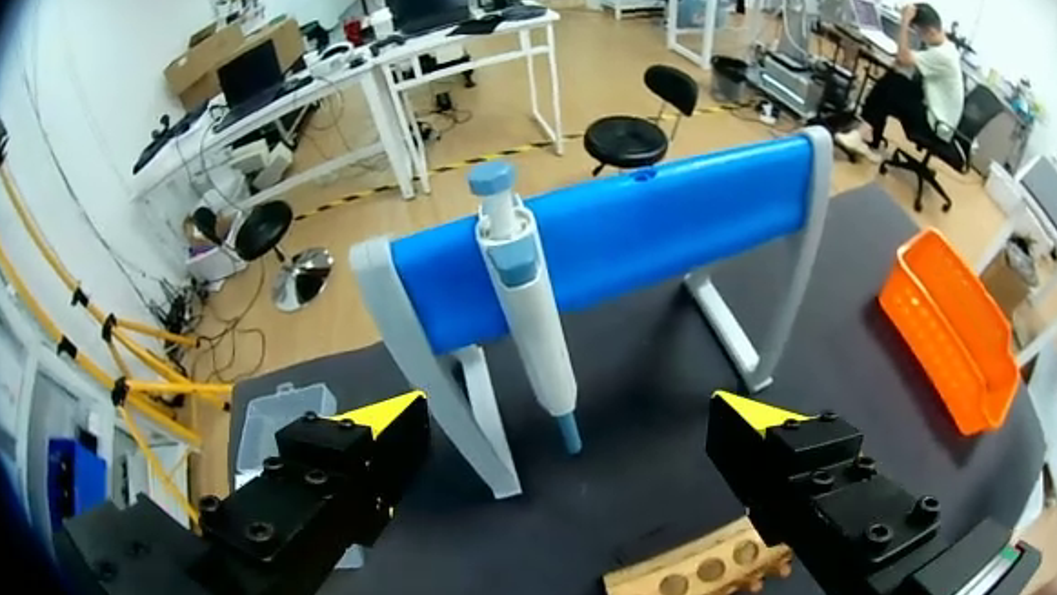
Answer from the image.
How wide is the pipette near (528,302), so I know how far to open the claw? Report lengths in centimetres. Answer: 2.3 centimetres
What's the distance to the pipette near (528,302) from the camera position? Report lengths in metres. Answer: 0.161 metres
